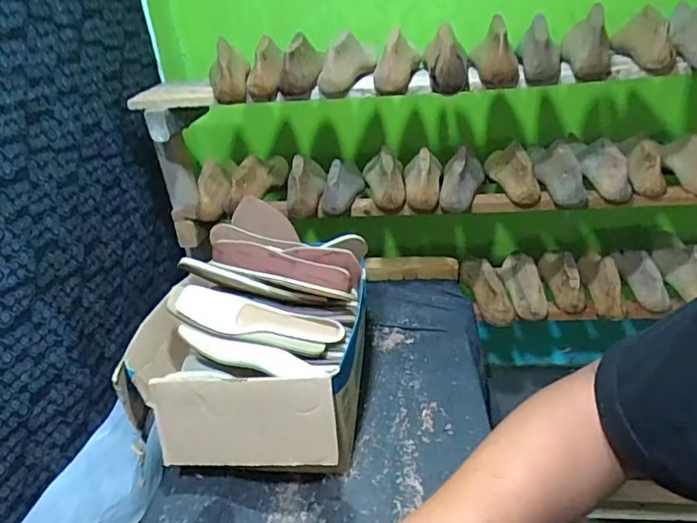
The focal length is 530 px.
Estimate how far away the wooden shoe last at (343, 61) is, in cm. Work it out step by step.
Endpoints: (321, 94), (369, 47)
Physical size ≈ 12.3 cm
Apparent size = √((369 - 321)² + (94 - 47)²) = 67 px
Distance from the camera = focal length · physical size / apparent size = 530 · 12.3 / 67 = 97.3 cm
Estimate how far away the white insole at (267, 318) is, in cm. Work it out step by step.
Endpoints: (176, 301), (336, 343)
Physical size ≈ 25.4 cm
Apparent size = √((336 - 176)² + (343 - 301)²) = 165 px
Distance from the camera = focal length · physical size / apparent size = 530 · 25.4 / 165 = 81.6 cm
